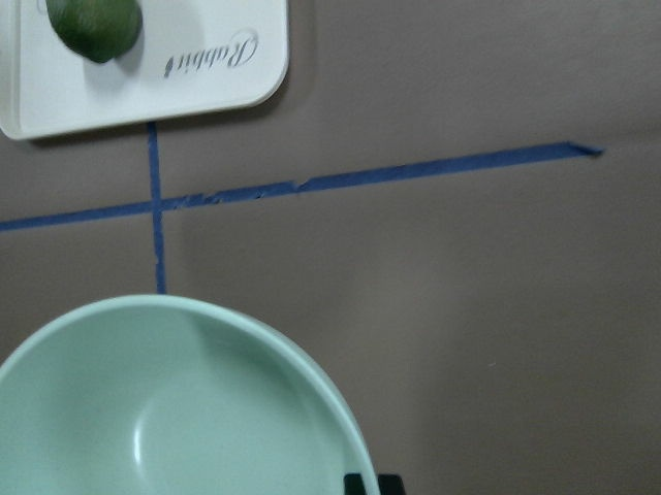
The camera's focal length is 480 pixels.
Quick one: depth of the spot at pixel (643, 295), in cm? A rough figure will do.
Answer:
26cm
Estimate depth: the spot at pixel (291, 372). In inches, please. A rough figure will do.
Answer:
7in
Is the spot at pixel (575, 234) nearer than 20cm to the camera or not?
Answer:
no
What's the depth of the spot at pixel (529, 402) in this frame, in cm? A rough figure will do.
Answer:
29cm
